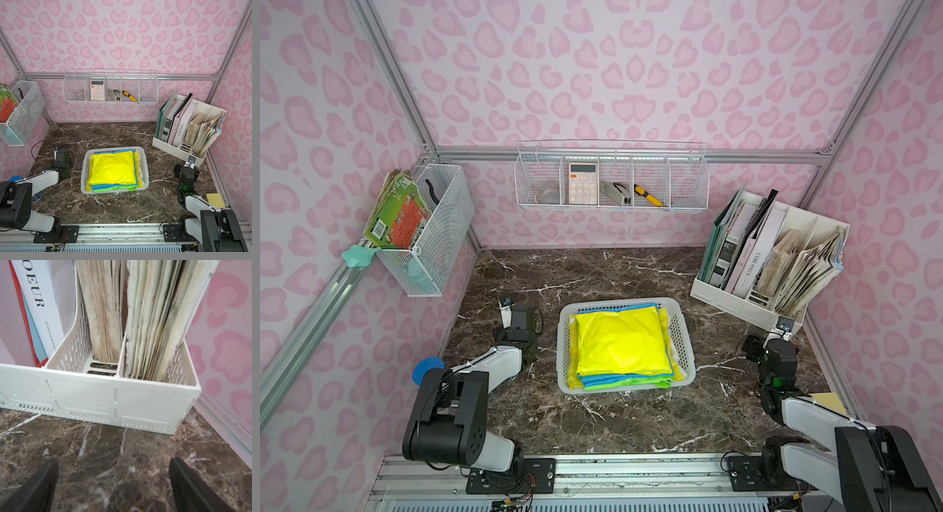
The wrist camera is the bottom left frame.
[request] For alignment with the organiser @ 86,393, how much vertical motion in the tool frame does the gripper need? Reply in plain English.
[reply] A correction of 8 mm up.
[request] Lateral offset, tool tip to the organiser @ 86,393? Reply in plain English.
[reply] Around 31 mm left.
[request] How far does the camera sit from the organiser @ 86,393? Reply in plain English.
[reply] Close to 164 mm.
